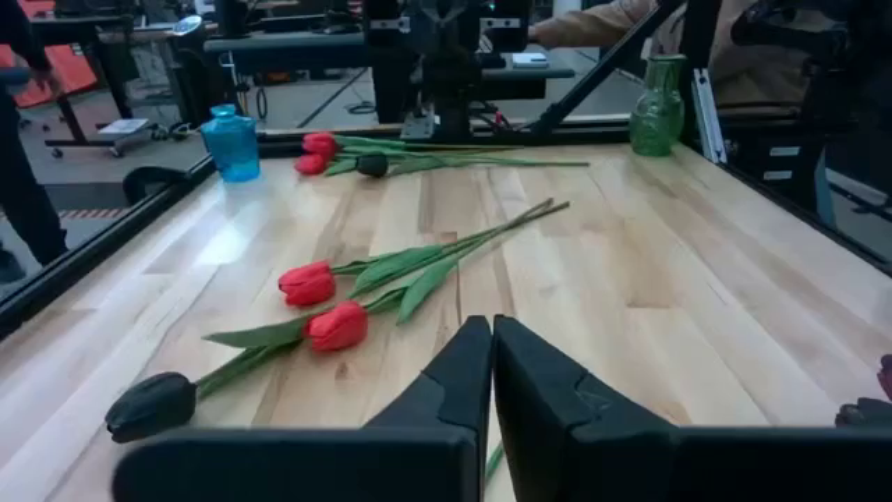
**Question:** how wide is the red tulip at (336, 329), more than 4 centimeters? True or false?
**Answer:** False

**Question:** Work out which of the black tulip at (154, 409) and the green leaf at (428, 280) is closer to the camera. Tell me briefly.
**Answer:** The closer one is the black tulip.

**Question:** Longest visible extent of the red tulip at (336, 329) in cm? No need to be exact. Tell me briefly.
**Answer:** It's 4 centimeters long.

